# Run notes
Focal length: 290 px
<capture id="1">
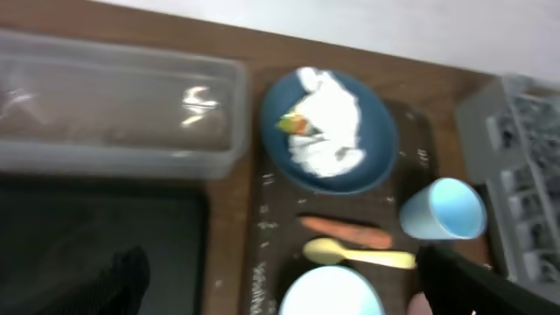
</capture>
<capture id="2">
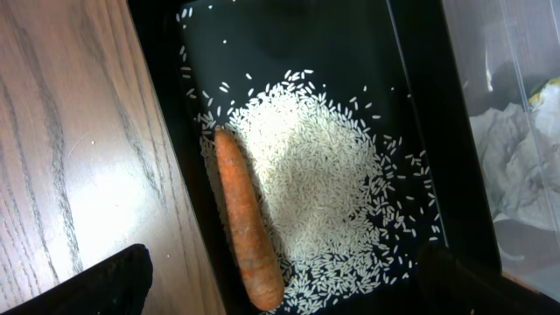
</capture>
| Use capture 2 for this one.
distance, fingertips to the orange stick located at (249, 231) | 10 centimetres. |
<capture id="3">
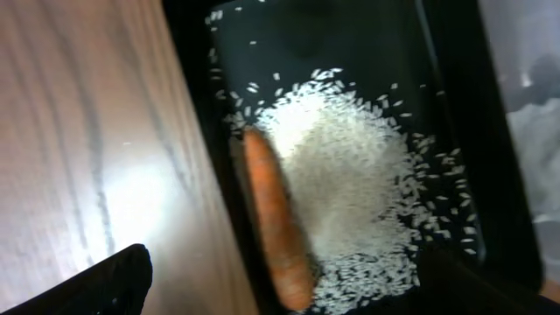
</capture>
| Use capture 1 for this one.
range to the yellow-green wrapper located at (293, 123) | 42 centimetres. |
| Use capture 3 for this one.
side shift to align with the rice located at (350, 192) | 5 centimetres to the right. |
